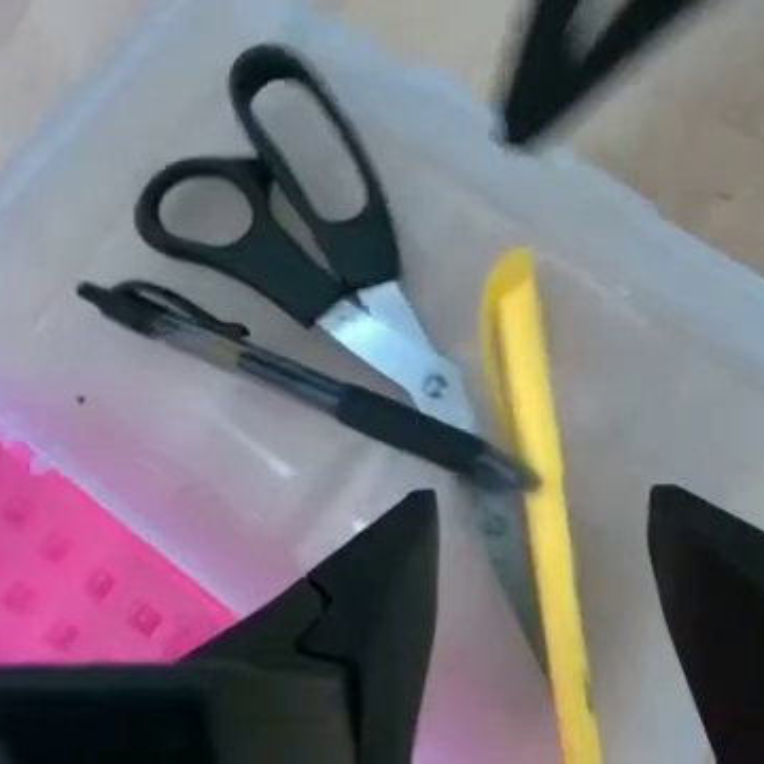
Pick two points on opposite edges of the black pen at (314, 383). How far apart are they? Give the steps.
Actual size ≈ 13.8 cm
Edge pixels: (86, 282), (536, 483)
Size in pixels = √((536 - 86)² + (483 - 282)²) = 493 px
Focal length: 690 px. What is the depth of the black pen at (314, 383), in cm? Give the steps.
Depth = focal length × actual size / size in pixels = 690 × 13.8 / 493 = 19.3 cm
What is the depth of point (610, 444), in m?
0.182
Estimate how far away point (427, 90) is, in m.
0.203
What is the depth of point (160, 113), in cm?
21.0
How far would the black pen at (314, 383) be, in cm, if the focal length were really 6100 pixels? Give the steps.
Depth = focal length × actual size / size in pixels = 6100 × 13.8 / 493 = 170.8 cm
